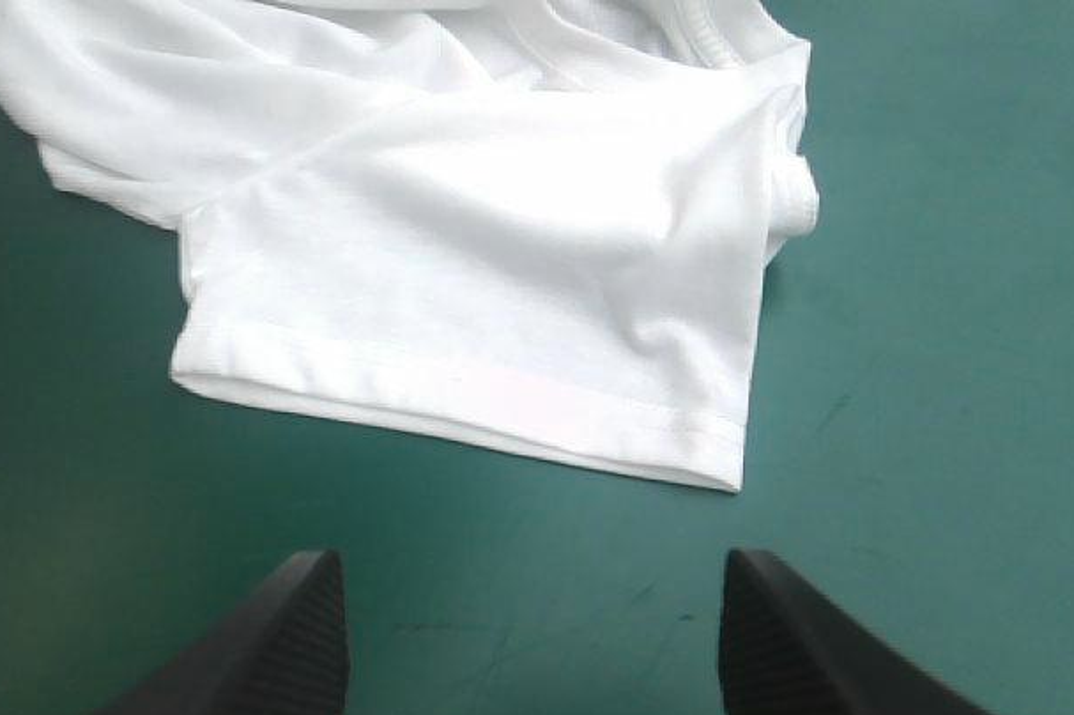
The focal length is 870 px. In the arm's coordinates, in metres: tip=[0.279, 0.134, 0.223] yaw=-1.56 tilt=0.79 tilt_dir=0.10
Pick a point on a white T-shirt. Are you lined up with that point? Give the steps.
White T-shirt: pixel (485, 222)
Where the gripper would land if lowered straight down: (555, 696)
Error right in the image ≈ -0.024 m
Error up in the image ≈ 0.150 m
Image right, in the arm's axes = (cos(yaw), sin(yaw)) = (cos(-1.56), sin(-1.56)) = (0.011, -1.000)
Image up, in the arm's axes = (-sin(yaw), cos(yaw)) = (1.000, 0.011)
Move = error right × image right + error up × image up = -0.024 × (0.011, -1.000) + 0.150 × (1.000, 0.011) = (0.150, 0.026) m
Goal = tip + move = (0.279, 0.134) + (0.150, 0.026) = (0.429, 0.160) m
Length of the move = √(0.150² + 0.026²) = 0.152 m
Lined up (within 0.02 m)? 0.152 ≥ 0.02, so no
